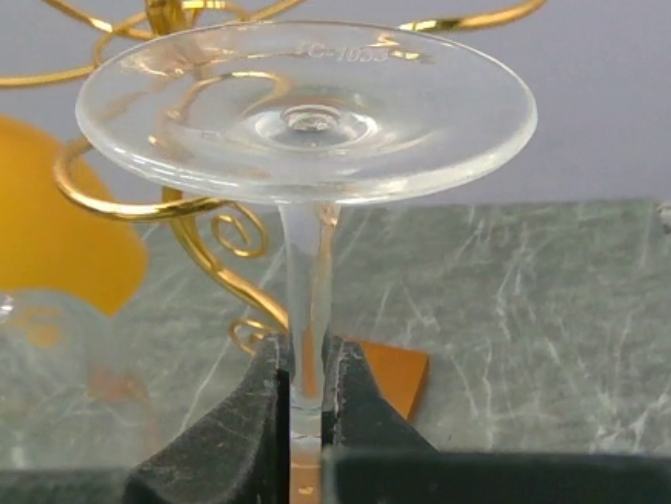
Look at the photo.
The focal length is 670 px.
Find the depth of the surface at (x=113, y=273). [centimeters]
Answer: 33.3 cm.
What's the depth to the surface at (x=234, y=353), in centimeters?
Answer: 54.6 cm.
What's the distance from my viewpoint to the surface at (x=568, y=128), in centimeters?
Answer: 57.4 cm.
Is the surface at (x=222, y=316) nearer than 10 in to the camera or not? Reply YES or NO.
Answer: NO.
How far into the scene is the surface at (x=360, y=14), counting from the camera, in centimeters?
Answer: 52.5 cm.
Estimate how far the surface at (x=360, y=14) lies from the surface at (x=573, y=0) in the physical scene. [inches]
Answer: 6.3 in.
